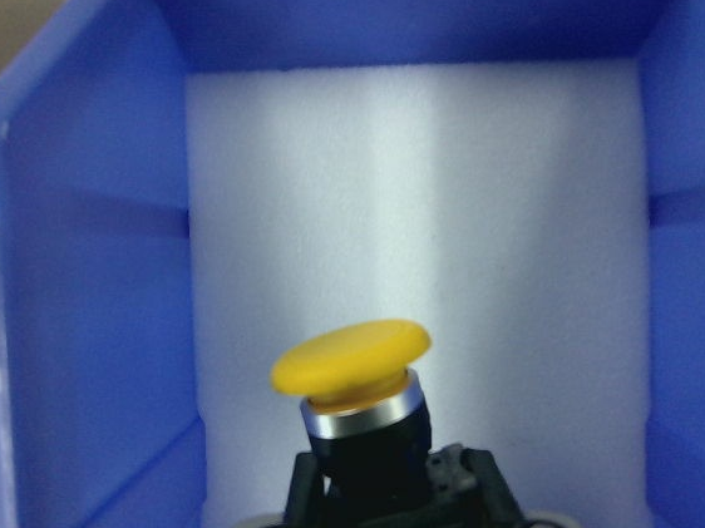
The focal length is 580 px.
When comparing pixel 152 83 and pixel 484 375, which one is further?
pixel 484 375

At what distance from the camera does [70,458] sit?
5.58 inches

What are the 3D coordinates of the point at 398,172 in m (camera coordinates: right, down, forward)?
(0.018, -0.035, 0.226)

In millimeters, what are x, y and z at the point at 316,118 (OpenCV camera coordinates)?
(-14, -56, 227)

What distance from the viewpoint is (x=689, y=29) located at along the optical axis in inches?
7.39

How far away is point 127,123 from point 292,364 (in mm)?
95

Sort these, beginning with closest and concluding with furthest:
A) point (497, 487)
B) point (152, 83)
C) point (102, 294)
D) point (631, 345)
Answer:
point (497, 487), point (102, 294), point (152, 83), point (631, 345)

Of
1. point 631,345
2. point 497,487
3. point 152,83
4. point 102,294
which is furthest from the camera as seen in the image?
point 631,345

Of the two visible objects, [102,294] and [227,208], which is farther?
[227,208]

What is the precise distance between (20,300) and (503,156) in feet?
0.555

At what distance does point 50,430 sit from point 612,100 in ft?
0.700

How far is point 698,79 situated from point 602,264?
0.229ft

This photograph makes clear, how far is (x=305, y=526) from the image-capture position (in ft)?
0.389

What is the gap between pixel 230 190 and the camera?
8.98 inches

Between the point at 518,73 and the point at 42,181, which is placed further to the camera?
the point at 518,73

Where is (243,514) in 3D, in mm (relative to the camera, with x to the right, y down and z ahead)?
(-43, 99, 228)

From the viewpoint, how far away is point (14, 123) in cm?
12.6

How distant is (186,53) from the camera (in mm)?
219

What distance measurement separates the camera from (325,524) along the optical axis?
13.3cm

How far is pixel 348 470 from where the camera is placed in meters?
0.136

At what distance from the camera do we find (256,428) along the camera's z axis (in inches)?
8.95

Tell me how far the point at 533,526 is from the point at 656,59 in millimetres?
171

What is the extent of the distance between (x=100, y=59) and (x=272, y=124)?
0.248 feet
